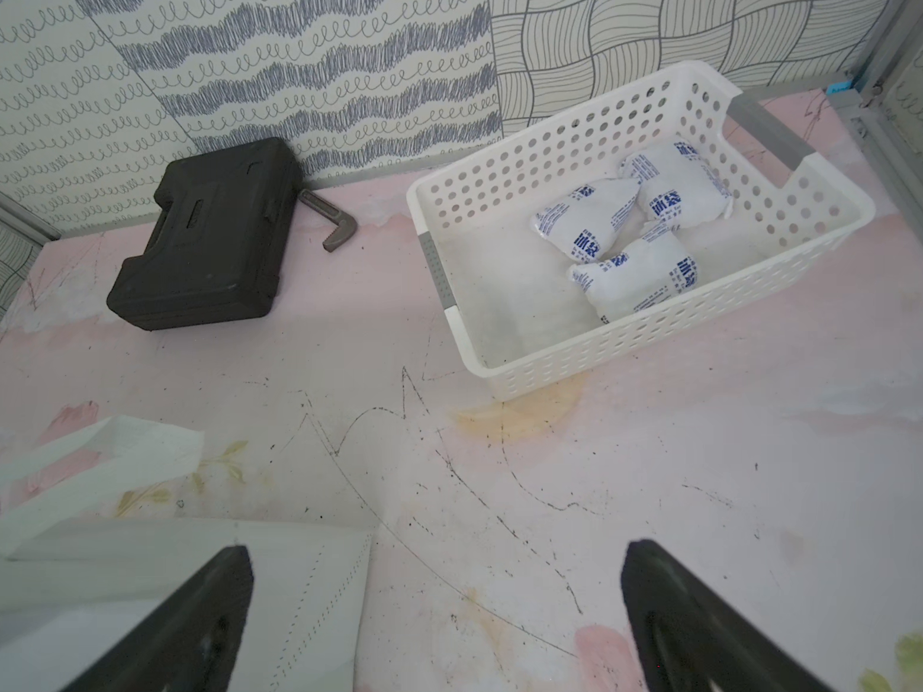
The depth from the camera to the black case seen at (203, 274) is 0.44 m.
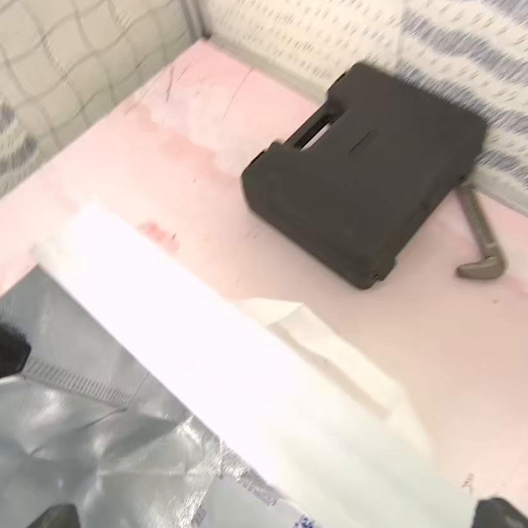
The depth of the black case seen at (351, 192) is 0.46 m.
